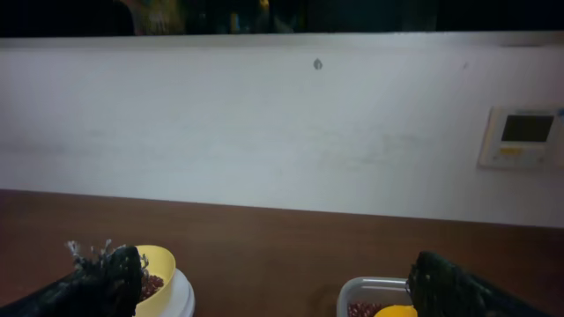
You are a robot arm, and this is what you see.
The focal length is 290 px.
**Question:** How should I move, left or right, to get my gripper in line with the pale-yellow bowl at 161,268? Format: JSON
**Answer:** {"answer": "left"}

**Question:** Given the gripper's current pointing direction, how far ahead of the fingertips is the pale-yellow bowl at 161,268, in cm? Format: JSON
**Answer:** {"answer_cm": 23.3}

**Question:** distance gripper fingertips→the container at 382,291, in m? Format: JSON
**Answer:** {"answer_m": 0.342}

